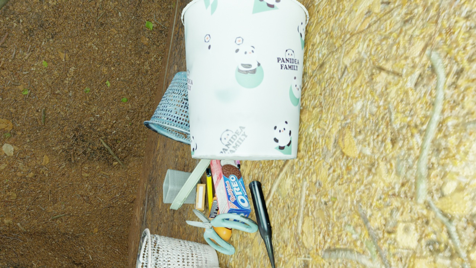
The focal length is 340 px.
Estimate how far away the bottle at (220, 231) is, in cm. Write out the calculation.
Edge pixels: (212, 200), (230, 238)
Actual size parallel to the image plane: about 10.5 cm
Apparent size = sqrt((230 - 212)^2 + (238 - 200)^2) = 42 px
Distance = focal length * actual size / apparent size = 340 * 10.5 / 42 = 85.0 cm
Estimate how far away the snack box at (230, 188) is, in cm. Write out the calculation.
Edge pixels: (225, 160), (235, 213)
Actual size parallel to the image plane: about 13.2 cm
Apparent size = sqrt((235 - 225)^2 + (213 - 160)^2) = 54 px
Distance = focal length * actual size / apparent size = 340 * 13.2 / 54 = 83.1 cm
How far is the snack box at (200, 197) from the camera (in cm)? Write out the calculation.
Edge pixels: (201, 183), (199, 210)
Actual size parallel to the image plane: about 8.2 cm
Apparent size = sqrt((201 - 199)^2 + (210 - 183)^2) = 27 px
Distance = focal length * actual size / apparent size = 340 * 8.2 / 27 = 103.3 cm
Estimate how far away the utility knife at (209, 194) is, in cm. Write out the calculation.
Edge pixels: (207, 167), (209, 214)
Actual size parallel to the image plane: about 12.6 cm
Apparent size = sqrt((209 - 207)^2 + (214 - 167)^2) = 47 px
Distance = focal length * actual size / apparent size = 340 * 12.6 / 47 = 91.1 cm
